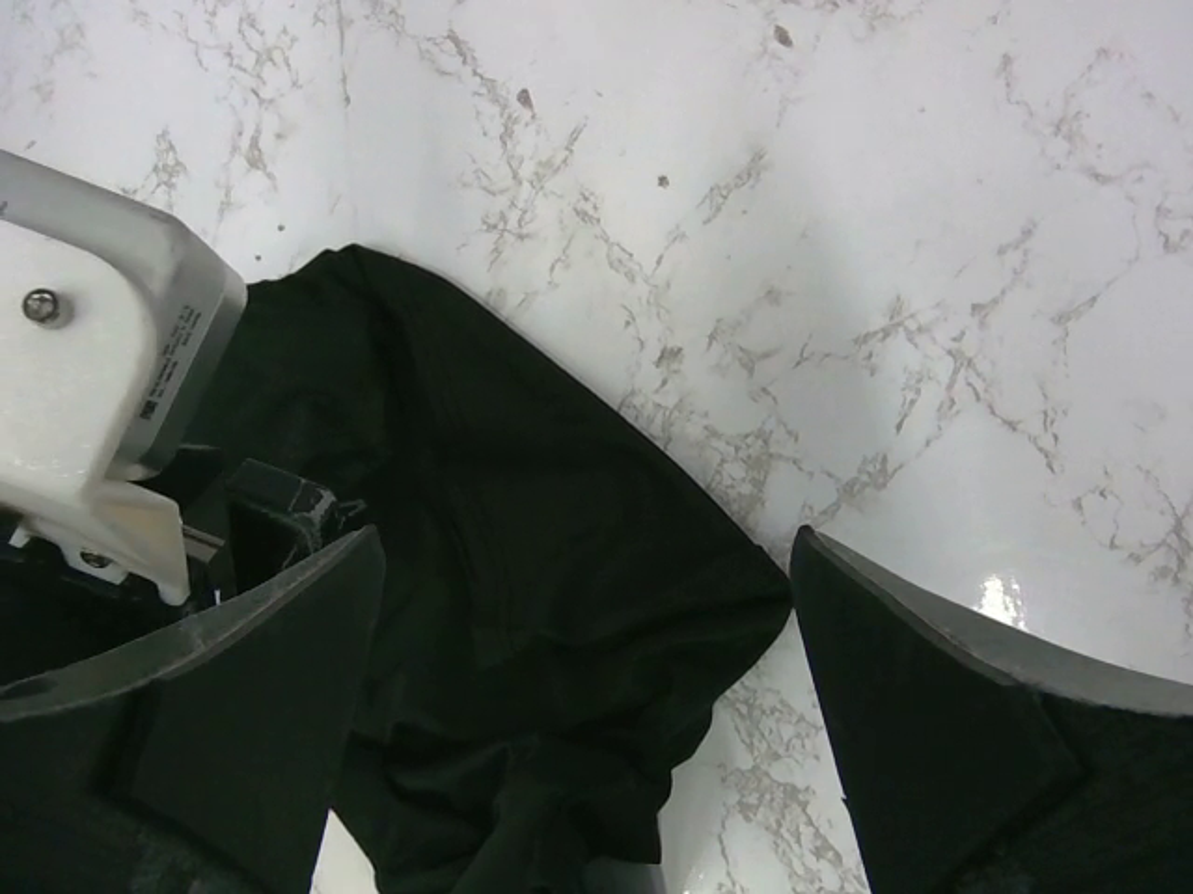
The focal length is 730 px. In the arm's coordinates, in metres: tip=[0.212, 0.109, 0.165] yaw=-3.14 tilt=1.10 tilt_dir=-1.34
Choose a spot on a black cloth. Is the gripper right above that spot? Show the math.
Black cloth: pixel (578, 600)
Spot straight below the gripper: (744, 565)
Error right in the image ≈ -0.070 m
Error up in the image ≈ -0.013 m
Image right, in the arm's axes = (cos(yaw), sin(yaw)) = (cos(-3.14), sin(-3.14)) = (-1.000, -0.002)
Image up, in the arm's axes = (-sin(yaw), cos(yaw)) = (0.002, -1.000)
Move = error right · image right + error up · image up = -0.070 · (-1.000, -0.002) + (-0.013) · (0.002, -1.000) = (0.070, 0.013) m
Target = tip + move = (0.212, 0.109) + (0.070, 0.013) = (0.282, 0.122) m
Length of the move = √(0.070² + 0.013²) = 0.071 m
Lined up (within 0.02 m)? 0.071 ≥ 0.02, so no
